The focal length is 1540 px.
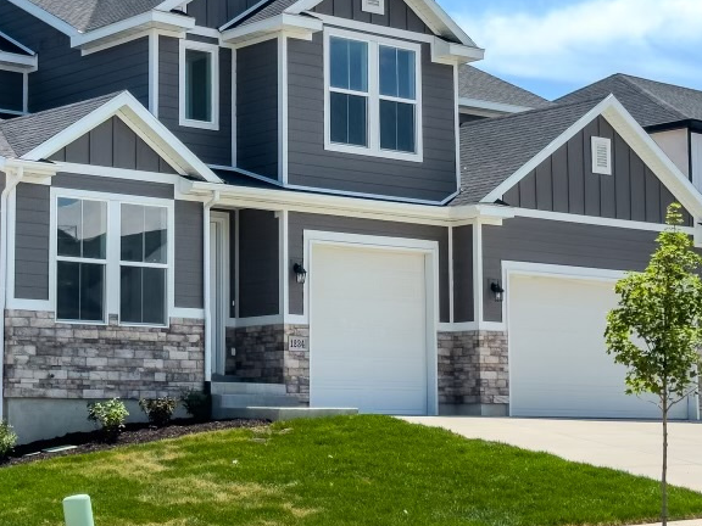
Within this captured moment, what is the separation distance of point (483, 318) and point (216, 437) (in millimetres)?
7126

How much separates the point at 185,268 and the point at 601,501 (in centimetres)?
786

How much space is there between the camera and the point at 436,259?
83.9ft

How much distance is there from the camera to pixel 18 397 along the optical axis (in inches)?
793

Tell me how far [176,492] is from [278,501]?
1.15 m

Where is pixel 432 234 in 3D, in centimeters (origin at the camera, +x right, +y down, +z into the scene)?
(134, -48, 2559)

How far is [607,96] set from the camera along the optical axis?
1064 inches

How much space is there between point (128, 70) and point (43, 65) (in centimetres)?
238

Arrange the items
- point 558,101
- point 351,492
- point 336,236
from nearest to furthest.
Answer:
point 351,492
point 336,236
point 558,101

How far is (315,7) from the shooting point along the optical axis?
24.8 m

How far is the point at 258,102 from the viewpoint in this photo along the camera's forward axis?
24.8 metres

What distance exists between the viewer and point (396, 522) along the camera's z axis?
15.1 meters

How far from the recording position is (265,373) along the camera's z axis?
23457 millimetres

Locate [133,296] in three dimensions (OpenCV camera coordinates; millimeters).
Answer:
(-3062, 473, 21525)

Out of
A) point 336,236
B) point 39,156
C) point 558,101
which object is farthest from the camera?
point 558,101

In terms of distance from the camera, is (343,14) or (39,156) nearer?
(39,156)

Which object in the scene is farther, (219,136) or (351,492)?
(219,136)

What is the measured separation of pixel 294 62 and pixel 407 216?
309 centimetres

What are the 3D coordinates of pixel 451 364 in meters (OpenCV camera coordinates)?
(1.65, 1.67, 25.50)

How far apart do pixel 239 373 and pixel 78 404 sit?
375cm

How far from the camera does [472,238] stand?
25.3 m

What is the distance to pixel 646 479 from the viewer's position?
59.2ft

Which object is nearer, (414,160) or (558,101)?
(414,160)
